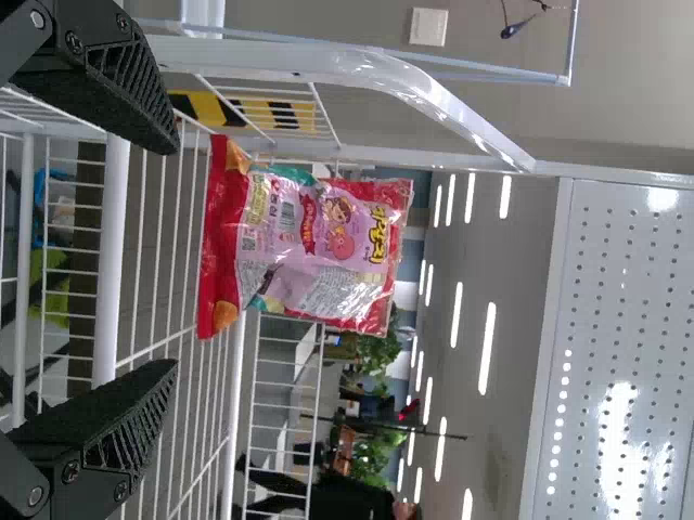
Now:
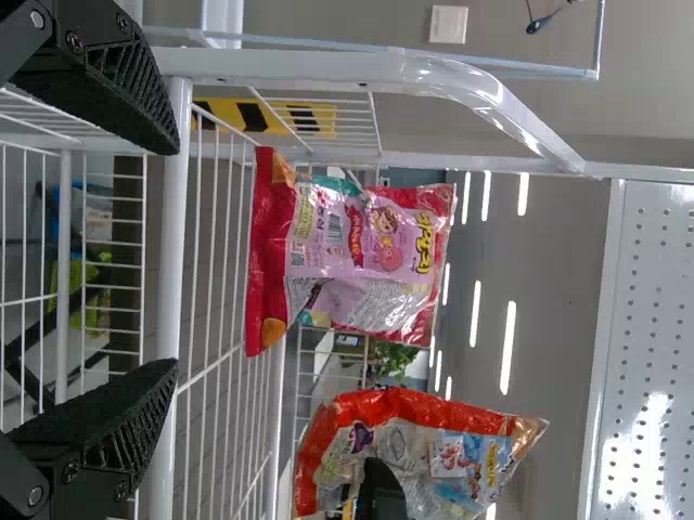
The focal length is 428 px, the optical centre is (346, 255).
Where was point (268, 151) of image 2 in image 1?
[222, 138]
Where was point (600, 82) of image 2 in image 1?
[573, 89]
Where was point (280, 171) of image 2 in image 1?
[233, 158]
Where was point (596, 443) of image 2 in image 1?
[542, 430]
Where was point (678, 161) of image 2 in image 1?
[646, 168]
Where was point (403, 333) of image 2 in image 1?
[358, 321]
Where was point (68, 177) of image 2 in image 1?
[31, 161]
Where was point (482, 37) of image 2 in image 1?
[460, 40]
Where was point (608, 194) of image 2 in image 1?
[557, 192]
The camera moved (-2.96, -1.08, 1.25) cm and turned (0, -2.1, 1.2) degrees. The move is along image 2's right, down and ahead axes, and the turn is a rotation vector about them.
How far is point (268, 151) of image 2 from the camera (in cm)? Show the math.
Match in image 1: (222, 138)
Lens distortion: small
Without the rotation = (222, 138) rotated by (0, 2.1, -1.2) degrees = (236, 142)
Disparity in x = 236 - 268 = -32 px
Pixels from centre = 236 - 346 = -110 px
Depth = (focal length · move right - pixels from centre · move ahead) / disparity = (428 · (-2.96) - (-110) · 1.25) / (-32) = (-1266.88 - (-137.5)) / (-32) = -1129.38 / (-32) = 35.3 cm
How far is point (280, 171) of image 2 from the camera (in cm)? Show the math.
Match in image 1: (233, 158)
Lens distortion: small
Without the rotation = (233, 158) rotated by (0, 2.1, -1.2) degrees = (248, 161)
Disparity in x = 248 - 280 = -32 px
Pixels from centre = 248 - 346 = -98 px
Depth = (focal length · move right - pixels from centre · move ahead) / disparity = (428 · (-2.96) - (-98) · 1.25) / (-32) = (-1266.88 - (-122.5)) / (-32) = -1144.38 / (-32) = 35.8 cm
